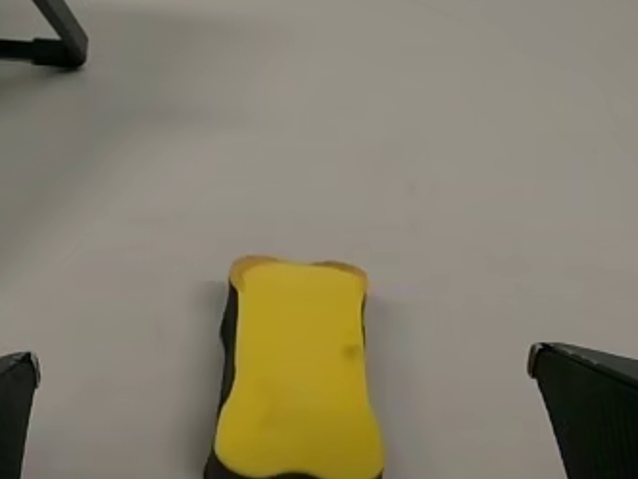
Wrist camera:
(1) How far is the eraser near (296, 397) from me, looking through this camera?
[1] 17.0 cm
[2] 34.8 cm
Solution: 1
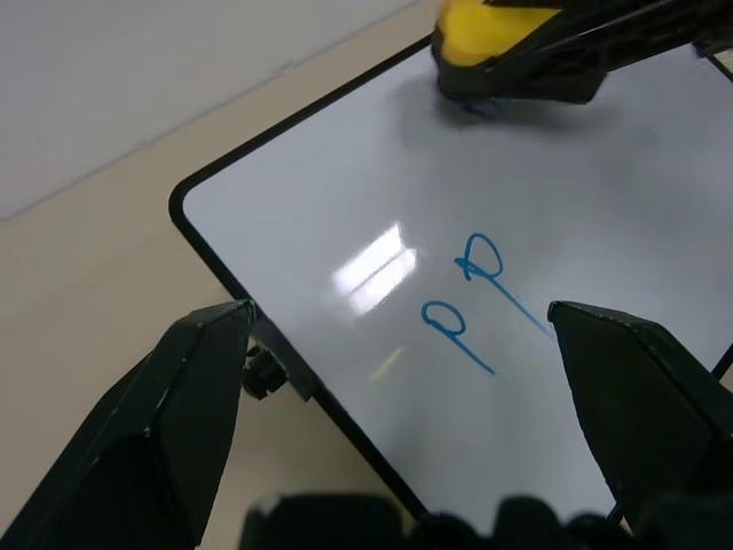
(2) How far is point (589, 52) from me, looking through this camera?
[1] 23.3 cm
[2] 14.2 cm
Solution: 2
